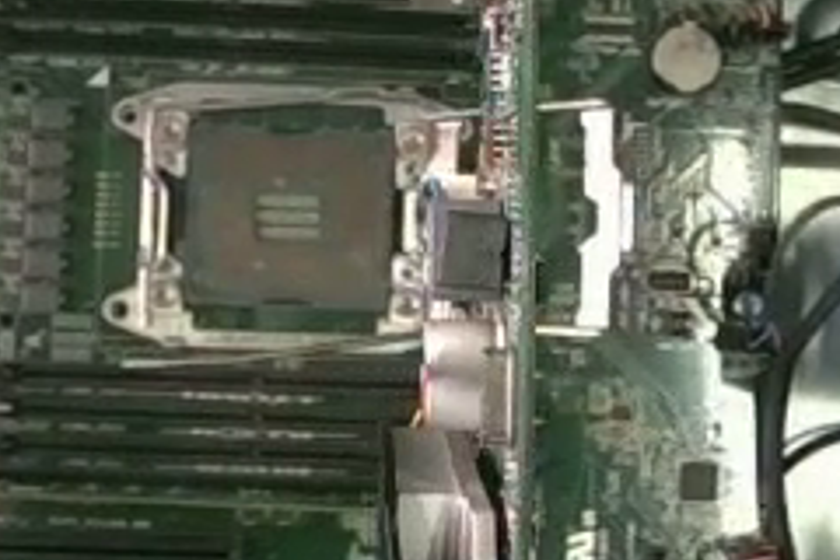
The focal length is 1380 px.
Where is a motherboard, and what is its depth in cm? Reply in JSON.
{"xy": [71, 243], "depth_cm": 39.3}
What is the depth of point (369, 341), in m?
0.39
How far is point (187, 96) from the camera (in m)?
0.40
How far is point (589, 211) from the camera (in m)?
0.36
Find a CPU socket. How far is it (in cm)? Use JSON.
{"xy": [274, 187], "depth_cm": 39.5}
